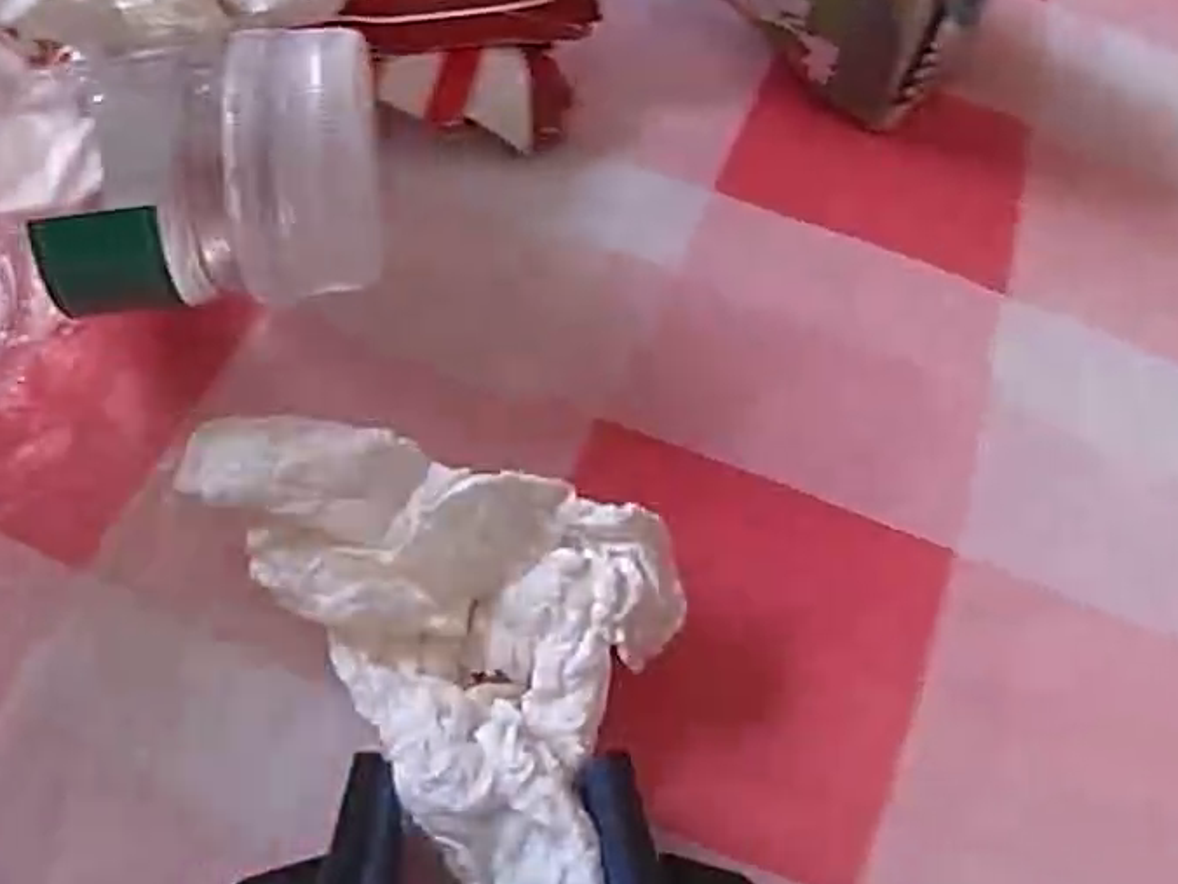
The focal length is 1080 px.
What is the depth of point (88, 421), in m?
0.16
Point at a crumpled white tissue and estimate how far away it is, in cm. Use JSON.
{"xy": [476, 616], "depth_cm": 13.3}
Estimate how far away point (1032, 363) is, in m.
0.16
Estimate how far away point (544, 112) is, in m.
0.19
